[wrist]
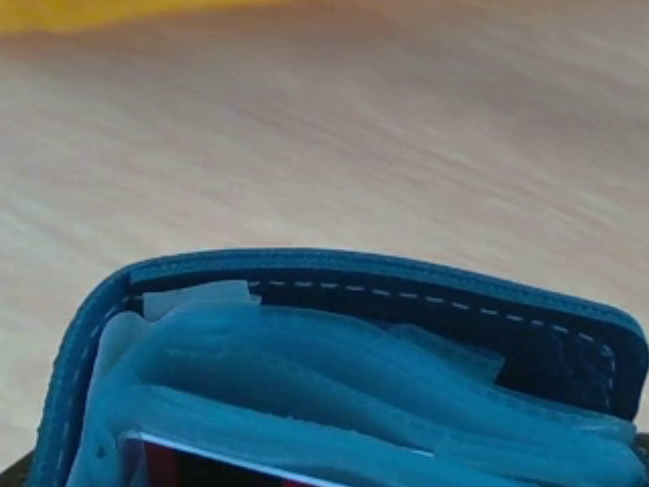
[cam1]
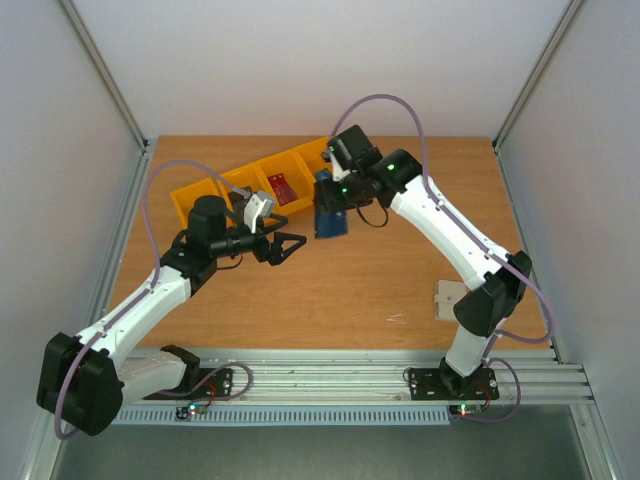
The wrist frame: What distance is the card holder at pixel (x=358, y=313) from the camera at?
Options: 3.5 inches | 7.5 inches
3.5 inches

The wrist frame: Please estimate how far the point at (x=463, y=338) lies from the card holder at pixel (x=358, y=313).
0.5 inches

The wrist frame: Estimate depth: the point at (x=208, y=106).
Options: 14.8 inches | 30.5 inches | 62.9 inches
14.8 inches

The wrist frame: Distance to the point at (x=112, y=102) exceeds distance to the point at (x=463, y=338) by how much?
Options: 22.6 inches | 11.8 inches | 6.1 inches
11.8 inches

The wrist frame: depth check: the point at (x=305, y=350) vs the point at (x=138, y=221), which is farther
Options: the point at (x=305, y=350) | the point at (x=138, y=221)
the point at (x=138, y=221)

